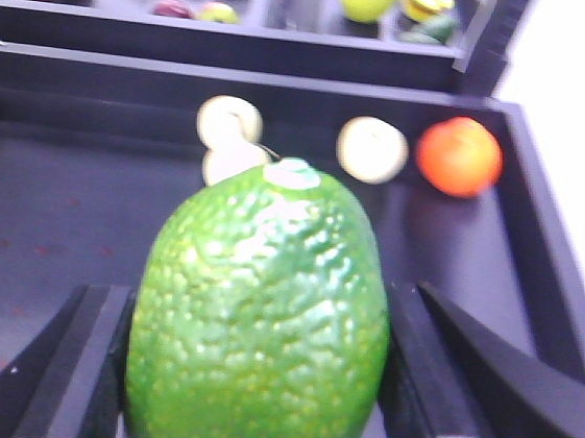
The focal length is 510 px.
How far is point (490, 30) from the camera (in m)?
0.67
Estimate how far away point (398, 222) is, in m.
0.66
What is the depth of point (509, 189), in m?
0.66
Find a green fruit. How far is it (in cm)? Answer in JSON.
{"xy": [259, 344], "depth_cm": 9.6}
